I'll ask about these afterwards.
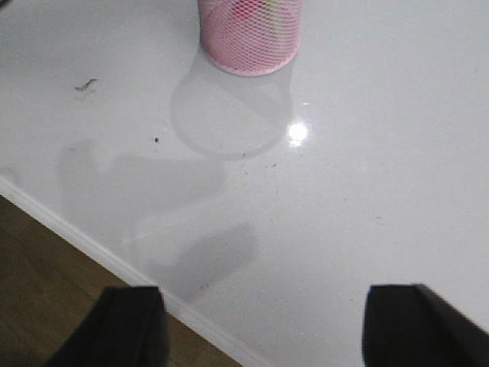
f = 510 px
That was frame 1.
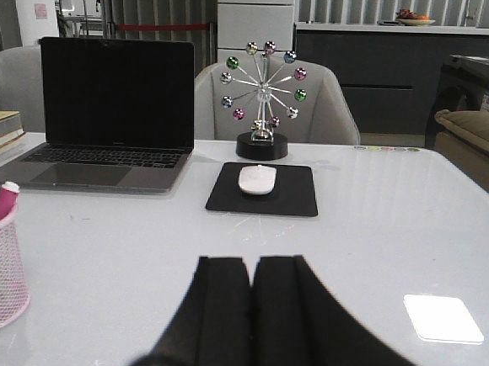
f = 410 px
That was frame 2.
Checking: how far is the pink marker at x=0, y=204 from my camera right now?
14.4 in

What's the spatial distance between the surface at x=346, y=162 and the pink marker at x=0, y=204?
23.4 in

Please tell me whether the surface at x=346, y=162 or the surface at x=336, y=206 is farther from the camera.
the surface at x=346, y=162

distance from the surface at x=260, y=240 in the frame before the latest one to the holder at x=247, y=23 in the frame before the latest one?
5.9 in

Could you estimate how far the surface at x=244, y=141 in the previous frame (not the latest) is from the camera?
14.6 in

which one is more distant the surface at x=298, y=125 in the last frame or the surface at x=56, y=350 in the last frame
the surface at x=298, y=125 in the last frame

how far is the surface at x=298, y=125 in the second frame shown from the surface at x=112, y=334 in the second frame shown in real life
29.4 in

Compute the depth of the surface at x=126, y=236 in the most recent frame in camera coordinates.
20.6 in

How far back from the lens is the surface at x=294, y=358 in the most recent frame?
3.1 in

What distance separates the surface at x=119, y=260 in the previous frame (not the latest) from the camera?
13.0 in

